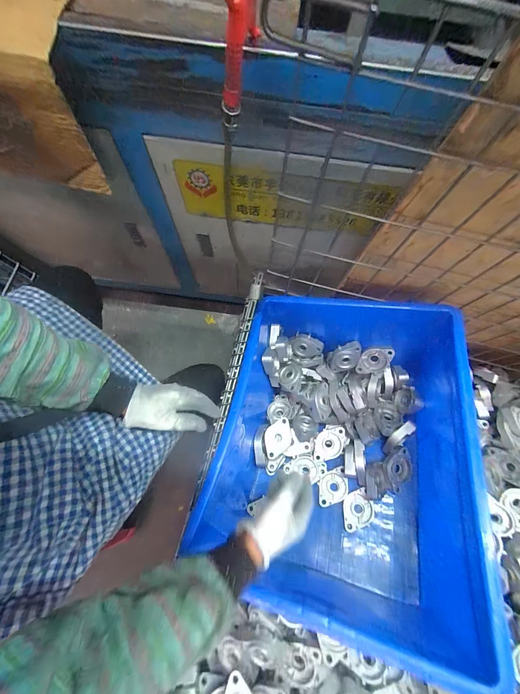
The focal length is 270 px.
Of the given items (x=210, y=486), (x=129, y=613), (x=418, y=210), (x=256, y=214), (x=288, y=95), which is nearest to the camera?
(x=129, y=613)

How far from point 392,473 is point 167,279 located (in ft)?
2.537

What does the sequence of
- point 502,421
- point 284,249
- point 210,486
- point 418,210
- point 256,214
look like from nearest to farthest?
point 418,210, point 210,486, point 256,214, point 284,249, point 502,421

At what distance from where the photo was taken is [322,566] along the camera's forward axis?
1.866 ft

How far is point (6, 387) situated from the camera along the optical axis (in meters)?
0.305

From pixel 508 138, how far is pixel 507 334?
0.477 m

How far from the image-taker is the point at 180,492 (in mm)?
860

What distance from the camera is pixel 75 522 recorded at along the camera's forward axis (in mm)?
338

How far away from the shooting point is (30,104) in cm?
34.5

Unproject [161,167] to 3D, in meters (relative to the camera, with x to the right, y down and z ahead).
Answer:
(-0.167, -0.305, 0.460)

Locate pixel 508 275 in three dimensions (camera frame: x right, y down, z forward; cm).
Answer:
(40.8, -11.8, 44.5)

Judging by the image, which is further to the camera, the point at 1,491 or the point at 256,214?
the point at 256,214

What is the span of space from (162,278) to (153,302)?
237mm

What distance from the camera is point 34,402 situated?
34.5 cm

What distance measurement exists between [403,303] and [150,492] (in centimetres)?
88.9

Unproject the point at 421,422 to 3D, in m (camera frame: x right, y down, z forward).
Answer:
(0.370, 0.173, 0.620)

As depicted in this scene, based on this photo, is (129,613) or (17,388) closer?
(129,613)

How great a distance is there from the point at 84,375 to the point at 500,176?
0.544 m

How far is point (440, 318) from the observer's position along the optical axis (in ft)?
1.703

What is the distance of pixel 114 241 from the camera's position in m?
0.673

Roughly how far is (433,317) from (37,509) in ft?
2.216

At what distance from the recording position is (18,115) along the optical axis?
1.182 feet
